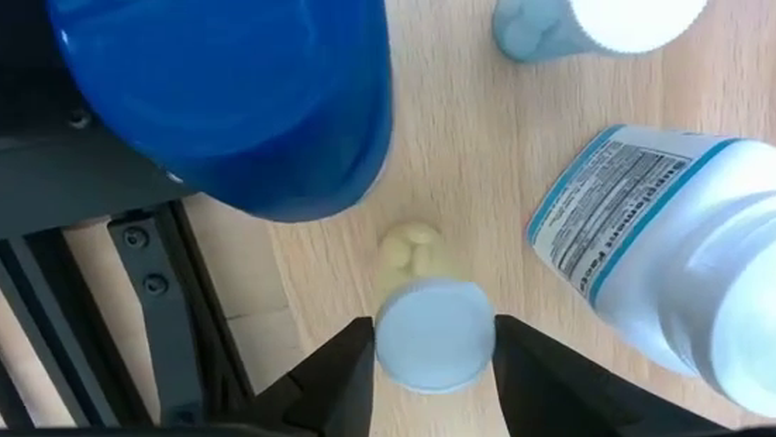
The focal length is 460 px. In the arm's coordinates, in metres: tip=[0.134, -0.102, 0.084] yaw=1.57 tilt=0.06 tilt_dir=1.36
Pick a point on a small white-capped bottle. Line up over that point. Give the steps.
Small white-capped bottle: at (431, 329)
Spot straight below the gripper: (432, 337)
Gap right in the picture ≈ -0.001 m
Gap up in the picture ≈ 0.007 m
Picture right, in the arm's axes = (cos(yaw), sin(yaw)) = (cos(1.57), sin(1.57)) = (0.001, 1.000)
Picture up, in the arm's axes = (-sin(yaw), cos(yaw)) = (-1.000, 0.001)
Move = gap right × picture right + gap up × picture up = -0.001 × (0.001, 1.000) + 0.007 × (-1.000, 0.001) = (-0.007, -0.001) m
Target = tip + move = (0.134, -0.102) + (-0.007, -0.001) = (0.127, -0.103) m
Length of the move = √((-0.007)² + (-0.001)²) = 0.007 m
Lined up already (within 0.02 m)? 0.007 < 0.02, so yes
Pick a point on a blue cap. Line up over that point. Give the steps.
Blue cap: at (240, 92)
Spot straight below the gripper: (432, 337)
Gap right in the picture ≈ -0.031 m
Gap up in the picture ≈ 0.056 m
Picture right, in the arm's axes = (cos(yaw), sin(yaw)) = (cos(1.57), sin(1.57)) = (0.001, 1.000)
Picture up, in the arm's axes = (-sin(yaw), cos(yaw)) = (-1.000, 0.001)
Move = gap right × picture right + gap up × picture up = -0.031 × (0.001, 1.000) + 0.056 × (-1.000, 0.001) = (-0.056, -0.031) m
Target = tip + move = (0.134, -0.102) + (-0.056, -0.031) = (0.078, -0.133) m
Length of the move = √((-0.056)² + (-0.031)²) = 0.064 m
Lined up already (within 0.02 m)? 0.064 ≥ 0.02, so no
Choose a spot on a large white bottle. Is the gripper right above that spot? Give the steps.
Large white bottle: at (703, 254)
Spot straight below the gripper: (432, 337)
Gap right in the picture ≈ 0.047 m
Gap up in the picture ≈ 0.027 m
Picture right, in the arm's axes = (cos(yaw), sin(yaw)) = (cos(1.57), sin(1.57)) = (0.001, 1.000)
Picture up, in the arm's axes = (-sin(yaw), cos(yaw)) = (-1.000, 0.001)
Move = gap right × picture right + gap up × picture up = 0.047 × (0.001, 1.000) + 0.027 × (-1.000, 0.001) = (-0.027, 0.047) m
Target = tip + move = (0.134, -0.102) + (-0.027, 0.047) = (0.107, -0.055) m
Length of the move = √((-0.027)² + 0.047²) = 0.054 m
Lined up (within 0.02 m)? 0.054 ≥ 0.02, so no
